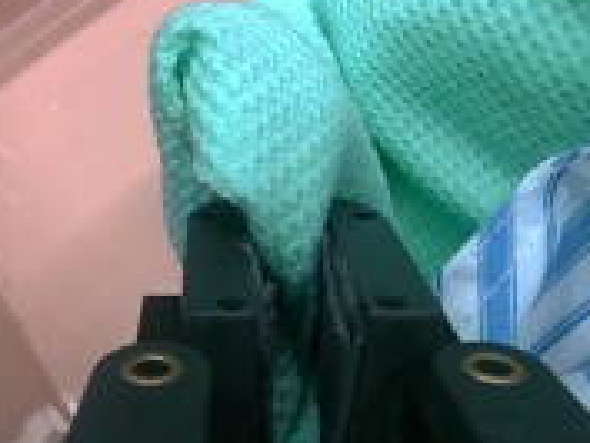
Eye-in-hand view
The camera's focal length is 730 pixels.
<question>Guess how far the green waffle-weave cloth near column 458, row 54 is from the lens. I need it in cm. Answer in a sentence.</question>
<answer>From where the picture was taken, the green waffle-weave cloth near column 458, row 54 is about 12.8 cm away.</answer>
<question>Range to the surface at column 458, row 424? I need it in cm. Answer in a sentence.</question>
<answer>In camera coordinates, the surface at column 458, row 424 has a depth of 6.7 cm.</answer>
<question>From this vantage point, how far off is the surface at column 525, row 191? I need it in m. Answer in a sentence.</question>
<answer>In camera coordinates, the surface at column 525, row 191 has a depth of 0.106 m.</answer>
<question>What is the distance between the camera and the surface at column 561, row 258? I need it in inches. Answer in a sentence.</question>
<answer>The estimated depth of the surface at column 561, row 258 from the camera is 4.2 in.</answer>
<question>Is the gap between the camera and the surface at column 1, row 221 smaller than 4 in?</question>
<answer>no</answer>
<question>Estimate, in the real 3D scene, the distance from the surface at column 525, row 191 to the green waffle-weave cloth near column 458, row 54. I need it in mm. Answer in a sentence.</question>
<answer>As the crow flies, the surface at column 525, row 191 to the green waffle-weave cloth near column 458, row 54 is 33 mm.</answer>
